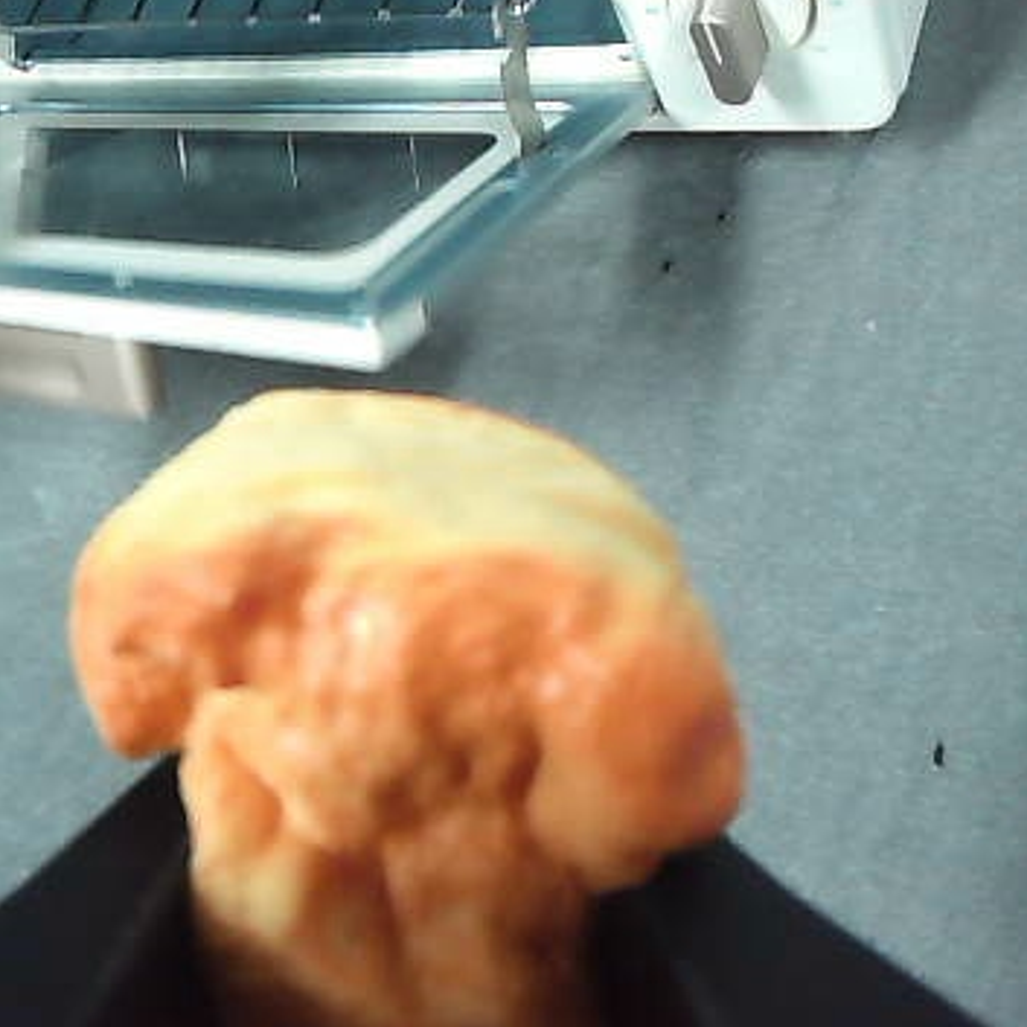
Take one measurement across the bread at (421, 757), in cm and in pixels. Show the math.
Physical span ~ 3.7 cm
Opposite edges: (190, 834), (723, 657)
Span in pixels = sqrt((723 - 190)**2 + (834 - 657)**2) = 562 px
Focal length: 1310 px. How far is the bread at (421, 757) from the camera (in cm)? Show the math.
Distance from the camera = focal length * physical span / span in pixels = 1310 * 3.7 / 562 = 8.6 cm
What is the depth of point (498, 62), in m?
0.399
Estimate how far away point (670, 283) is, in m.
0.396
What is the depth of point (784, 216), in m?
0.390
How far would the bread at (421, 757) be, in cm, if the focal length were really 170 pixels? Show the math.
Distance from the camera = focal length * physical span / span in pixels = 170 * 3.7 / 562 = 1.1 cm
